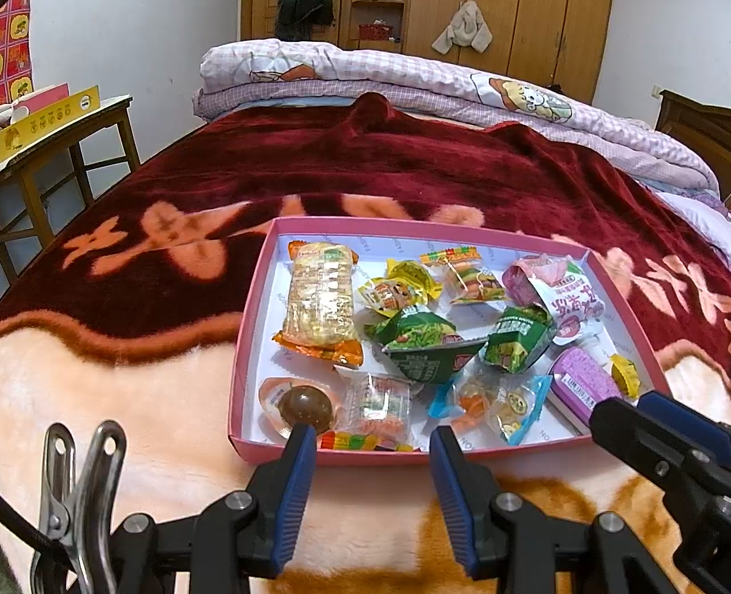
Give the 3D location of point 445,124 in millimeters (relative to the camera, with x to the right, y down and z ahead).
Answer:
(188, -420, 761)

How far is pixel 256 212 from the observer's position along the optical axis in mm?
319

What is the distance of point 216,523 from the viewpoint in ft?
0.205

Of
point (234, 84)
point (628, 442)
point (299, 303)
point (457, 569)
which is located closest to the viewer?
point (628, 442)

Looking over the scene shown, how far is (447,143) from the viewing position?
61.3cm

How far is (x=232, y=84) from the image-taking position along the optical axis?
83.5 cm

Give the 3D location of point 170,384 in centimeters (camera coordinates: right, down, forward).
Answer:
(-11.9, 5.0, 18.5)

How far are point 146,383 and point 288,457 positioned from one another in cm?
14.6

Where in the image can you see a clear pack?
[300, 404]

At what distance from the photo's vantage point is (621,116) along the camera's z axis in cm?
183.1

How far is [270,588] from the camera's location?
0.368ft

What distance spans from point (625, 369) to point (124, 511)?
1.044 feet

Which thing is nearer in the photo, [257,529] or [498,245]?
[257,529]

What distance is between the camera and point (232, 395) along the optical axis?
5.78 inches

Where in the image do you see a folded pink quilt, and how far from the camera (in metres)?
(442, 88), 0.851 metres

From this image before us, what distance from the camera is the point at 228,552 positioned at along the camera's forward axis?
54 millimetres

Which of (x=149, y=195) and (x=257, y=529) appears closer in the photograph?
(x=257, y=529)

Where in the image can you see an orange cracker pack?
[321,301]

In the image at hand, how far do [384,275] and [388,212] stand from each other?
0.310 ft

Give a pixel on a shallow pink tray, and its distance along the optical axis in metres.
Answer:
(247, 353), 0.178 metres

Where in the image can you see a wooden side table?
(32, 202)

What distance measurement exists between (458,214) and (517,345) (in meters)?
0.200
